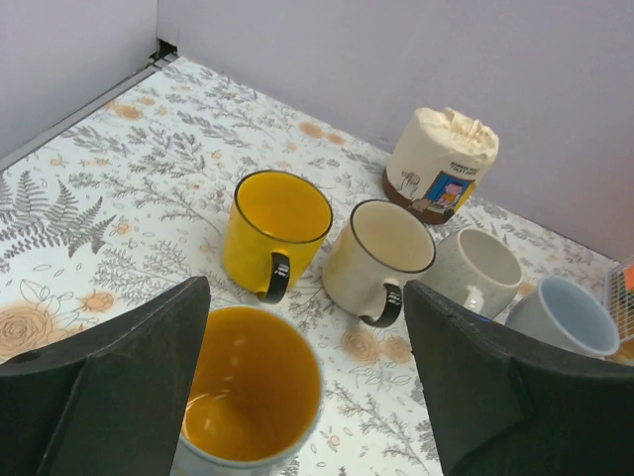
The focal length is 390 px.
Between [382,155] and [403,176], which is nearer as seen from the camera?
[403,176]

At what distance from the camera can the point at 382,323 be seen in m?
0.329

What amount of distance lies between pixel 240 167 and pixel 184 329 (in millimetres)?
383

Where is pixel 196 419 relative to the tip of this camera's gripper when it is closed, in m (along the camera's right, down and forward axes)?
(-0.074, 0.100, 0.107)

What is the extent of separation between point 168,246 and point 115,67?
1.138ft

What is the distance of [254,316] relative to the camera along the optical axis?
0.219m

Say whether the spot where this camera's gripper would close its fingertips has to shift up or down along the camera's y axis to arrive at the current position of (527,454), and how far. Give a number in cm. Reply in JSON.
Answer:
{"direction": "down", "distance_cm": 2.0}

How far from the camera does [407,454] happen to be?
31.7 cm

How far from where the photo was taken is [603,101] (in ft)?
1.766

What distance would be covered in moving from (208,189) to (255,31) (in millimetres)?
301

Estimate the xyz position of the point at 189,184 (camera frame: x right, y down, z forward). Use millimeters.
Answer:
(-134, -63, 435)

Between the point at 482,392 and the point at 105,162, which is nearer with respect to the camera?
the point at 482,392

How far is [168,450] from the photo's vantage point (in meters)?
0.112

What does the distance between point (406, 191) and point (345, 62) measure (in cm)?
22.7

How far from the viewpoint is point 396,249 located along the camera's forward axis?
1.320 feet

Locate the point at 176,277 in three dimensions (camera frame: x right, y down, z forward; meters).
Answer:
(-0.120, 0.032, 0.353)

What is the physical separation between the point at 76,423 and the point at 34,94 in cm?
49.1

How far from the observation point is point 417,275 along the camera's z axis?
339mm

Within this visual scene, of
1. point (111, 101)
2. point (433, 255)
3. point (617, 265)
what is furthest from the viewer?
point (617, 265)

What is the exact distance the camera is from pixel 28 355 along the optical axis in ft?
0.251

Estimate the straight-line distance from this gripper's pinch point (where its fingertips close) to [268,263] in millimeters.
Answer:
179

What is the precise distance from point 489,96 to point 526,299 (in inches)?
13.21

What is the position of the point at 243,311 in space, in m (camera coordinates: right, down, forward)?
(-0.037, 0.039, 0.217)

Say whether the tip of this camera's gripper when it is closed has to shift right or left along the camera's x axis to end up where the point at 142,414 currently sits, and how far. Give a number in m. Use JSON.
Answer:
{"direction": "left", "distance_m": 0.039}

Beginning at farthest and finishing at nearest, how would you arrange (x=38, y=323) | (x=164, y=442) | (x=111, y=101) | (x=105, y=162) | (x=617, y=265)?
(x=617, y=265) → (x=111, y=101) → (x=105, y=162) → (x=38, y=323) → (x=164, y=442)

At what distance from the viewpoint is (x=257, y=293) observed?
36.2cm

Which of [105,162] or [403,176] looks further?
[403,176]
